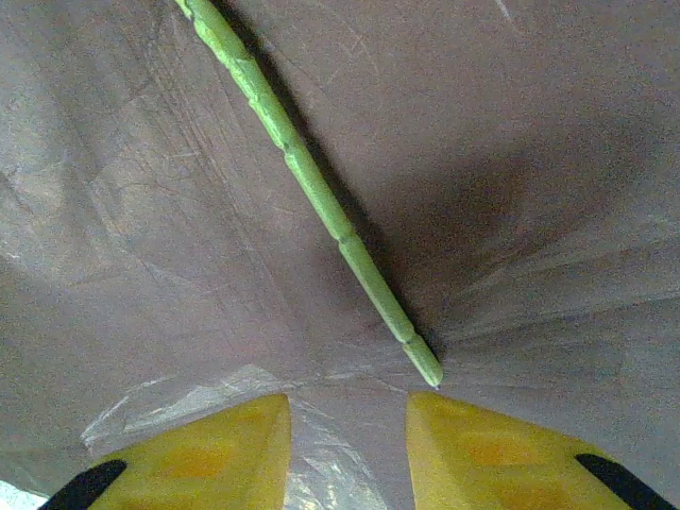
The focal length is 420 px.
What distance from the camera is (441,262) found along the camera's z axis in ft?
0.297

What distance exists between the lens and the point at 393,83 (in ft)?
0.249

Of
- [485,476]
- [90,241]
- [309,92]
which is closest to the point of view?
[485,476]

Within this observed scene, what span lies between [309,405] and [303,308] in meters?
0.037

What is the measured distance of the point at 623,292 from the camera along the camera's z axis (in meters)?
0.083

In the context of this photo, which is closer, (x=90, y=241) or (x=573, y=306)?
(x=573, y=306)

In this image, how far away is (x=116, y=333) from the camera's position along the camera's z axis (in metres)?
0.135

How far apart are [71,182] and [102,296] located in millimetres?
38

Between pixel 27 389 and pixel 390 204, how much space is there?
17.8 centimetres

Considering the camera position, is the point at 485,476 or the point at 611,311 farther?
the point at 611,311

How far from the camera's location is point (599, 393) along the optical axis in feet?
0.315

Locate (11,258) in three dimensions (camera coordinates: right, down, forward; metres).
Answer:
(-0.107, 0.001, 0.132)

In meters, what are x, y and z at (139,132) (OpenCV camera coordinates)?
(-0.047, -0.028, 0.096)

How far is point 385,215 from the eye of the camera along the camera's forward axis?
0.089 m

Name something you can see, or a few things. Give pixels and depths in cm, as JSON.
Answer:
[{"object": "paper", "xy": [510, 159], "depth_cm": 7.7}]

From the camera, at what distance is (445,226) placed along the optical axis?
0.086 meters

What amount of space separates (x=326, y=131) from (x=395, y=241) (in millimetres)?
28

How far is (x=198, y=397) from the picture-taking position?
0.461 ft
